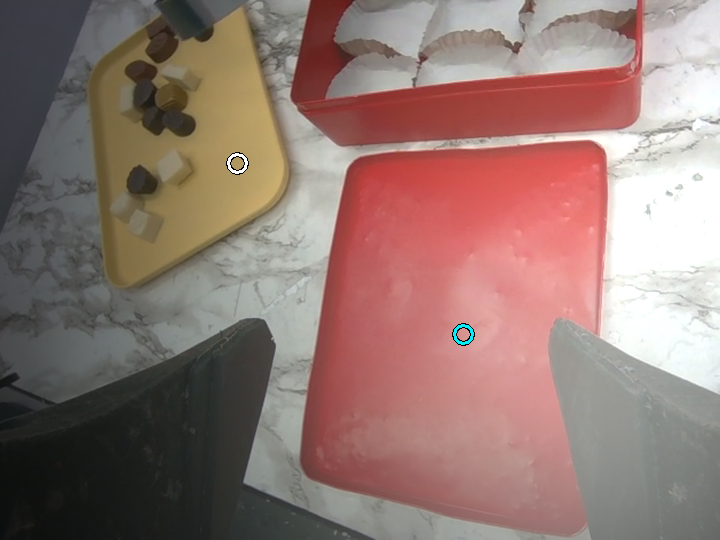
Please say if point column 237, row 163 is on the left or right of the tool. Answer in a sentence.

For alignment with point column 237, row 163, the direction of travel is left.

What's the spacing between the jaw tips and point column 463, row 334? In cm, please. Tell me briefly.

Point column 463, row 334 sits 19.8 cm from the gripper's fingertips.

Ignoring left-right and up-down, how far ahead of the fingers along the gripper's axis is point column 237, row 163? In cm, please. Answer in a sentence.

The fingertips would draw even with point column 237, row 163 after a forward move of 29.5 cm.

